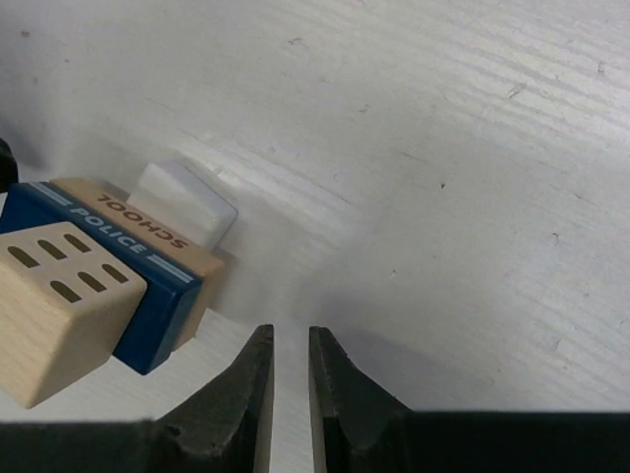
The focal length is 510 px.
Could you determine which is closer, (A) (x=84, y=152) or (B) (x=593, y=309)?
(B) (x=593, y=309)

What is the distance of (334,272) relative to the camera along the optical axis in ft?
0.526

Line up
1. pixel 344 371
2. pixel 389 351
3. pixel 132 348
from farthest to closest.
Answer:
1. pixel 389 351
2. pixel 132 348
3. pixel 344 371

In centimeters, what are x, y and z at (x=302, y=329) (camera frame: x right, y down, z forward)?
(-0.4, 3.1, 16.7)

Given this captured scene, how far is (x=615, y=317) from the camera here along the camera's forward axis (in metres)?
0.140

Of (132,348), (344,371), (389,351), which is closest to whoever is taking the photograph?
(344,371)

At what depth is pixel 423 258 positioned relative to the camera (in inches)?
5.99

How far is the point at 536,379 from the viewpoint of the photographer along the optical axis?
14.8cm

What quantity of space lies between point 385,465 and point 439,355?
119mm

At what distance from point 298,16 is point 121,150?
7.4 cm

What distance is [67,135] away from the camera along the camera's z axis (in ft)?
0.589

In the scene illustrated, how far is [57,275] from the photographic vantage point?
4.27 inches

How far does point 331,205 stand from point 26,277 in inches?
3.42

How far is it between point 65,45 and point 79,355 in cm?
11.5

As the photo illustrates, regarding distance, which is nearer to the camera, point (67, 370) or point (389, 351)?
point (67, 370)

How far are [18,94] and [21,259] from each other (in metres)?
0.105

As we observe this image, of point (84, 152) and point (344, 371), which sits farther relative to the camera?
point (84, 152)

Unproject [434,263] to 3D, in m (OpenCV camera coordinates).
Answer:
(0.035, 0.008, 0.152)

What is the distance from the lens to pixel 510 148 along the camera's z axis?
141 millimetres

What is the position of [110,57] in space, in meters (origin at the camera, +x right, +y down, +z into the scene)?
(-0.069, -0.060, 0.170)

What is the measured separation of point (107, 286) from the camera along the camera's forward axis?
0.116 meters

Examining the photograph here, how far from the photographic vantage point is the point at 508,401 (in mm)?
152

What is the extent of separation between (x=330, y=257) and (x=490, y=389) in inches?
2.49
